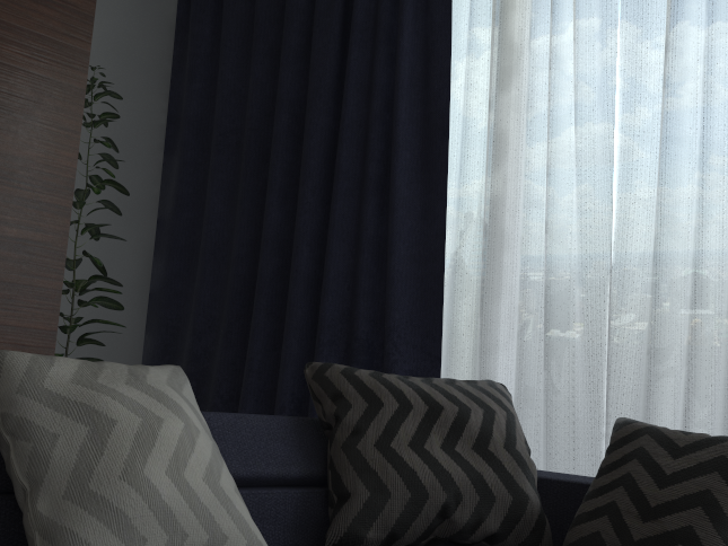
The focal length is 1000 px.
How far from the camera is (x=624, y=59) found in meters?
3.31

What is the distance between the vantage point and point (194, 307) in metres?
4.30

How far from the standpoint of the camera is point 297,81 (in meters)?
4.15

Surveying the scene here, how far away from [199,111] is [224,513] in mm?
3004

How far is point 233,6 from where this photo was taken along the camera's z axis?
14.5 feet

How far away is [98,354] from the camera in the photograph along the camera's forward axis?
4.32 m

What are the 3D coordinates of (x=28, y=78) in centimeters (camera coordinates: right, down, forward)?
(-100, -58, 289)

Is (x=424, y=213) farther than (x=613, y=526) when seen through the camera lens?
Yes

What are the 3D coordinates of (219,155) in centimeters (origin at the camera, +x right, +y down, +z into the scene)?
(-64, -52, 434)

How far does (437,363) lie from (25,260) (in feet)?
4.79

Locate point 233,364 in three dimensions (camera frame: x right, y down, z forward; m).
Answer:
(-0.55, 0.38, 4.15)

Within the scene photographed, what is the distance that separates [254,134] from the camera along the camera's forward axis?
4.23 metres

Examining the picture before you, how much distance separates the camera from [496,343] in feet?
11.3

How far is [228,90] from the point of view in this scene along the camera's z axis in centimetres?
438

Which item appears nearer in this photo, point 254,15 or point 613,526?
point 613,526

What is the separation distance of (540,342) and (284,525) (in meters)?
1.40

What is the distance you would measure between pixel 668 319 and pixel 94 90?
2.62 meters

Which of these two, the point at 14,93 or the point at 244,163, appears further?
the point at 244,163

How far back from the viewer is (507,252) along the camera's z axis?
3.51m

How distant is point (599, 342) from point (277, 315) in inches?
54.2

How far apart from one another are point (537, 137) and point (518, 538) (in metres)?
1.55

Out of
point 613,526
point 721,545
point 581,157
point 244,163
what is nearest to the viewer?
point 721,545

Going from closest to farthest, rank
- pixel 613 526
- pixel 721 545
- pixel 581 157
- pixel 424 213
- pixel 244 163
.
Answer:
pixel 721 545 < pixel 613 526 < pixel 581 157 < pixel 424 213 < pixel 244 163
